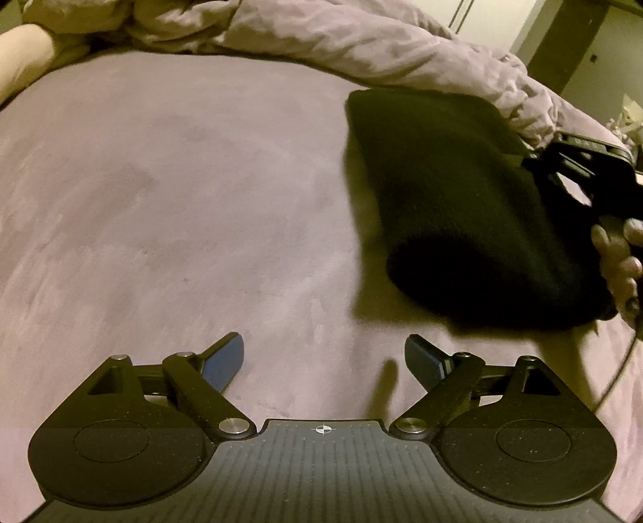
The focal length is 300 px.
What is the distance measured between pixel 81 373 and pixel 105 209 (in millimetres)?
126

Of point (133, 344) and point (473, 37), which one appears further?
point (473, 37)

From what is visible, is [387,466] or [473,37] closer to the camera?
[387,466]

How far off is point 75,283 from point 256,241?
13.2 centimetres

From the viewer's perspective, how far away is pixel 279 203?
236 millimetres

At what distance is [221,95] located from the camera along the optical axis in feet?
1.06

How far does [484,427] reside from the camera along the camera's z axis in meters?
0.05

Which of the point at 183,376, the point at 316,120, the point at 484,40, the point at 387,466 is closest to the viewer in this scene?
the point at 387,466

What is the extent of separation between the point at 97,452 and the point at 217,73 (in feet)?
1.56

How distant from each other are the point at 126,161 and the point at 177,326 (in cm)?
17.0

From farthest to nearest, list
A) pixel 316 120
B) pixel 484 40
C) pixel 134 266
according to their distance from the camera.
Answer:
1. pixel 484 40
2. pixel 316 120
3. pixel 134 266

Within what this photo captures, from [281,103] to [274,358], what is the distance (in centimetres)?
31.7

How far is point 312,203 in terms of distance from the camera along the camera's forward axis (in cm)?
24.6

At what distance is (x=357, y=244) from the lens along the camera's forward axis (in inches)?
9.11

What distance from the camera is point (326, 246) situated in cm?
22.2

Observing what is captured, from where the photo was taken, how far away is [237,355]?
0.423ft

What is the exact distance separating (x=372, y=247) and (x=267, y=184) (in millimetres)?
102

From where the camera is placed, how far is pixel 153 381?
0.280 ft

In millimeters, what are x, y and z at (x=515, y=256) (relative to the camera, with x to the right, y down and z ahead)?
(127, -6, 170)

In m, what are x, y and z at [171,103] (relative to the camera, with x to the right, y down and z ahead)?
(-0.182, -0.197, 0.291)

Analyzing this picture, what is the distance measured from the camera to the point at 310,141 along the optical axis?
1.002 feet

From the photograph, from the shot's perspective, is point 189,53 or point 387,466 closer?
point 387,466

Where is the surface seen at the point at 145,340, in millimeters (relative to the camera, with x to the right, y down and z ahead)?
(-100, 42, 145)
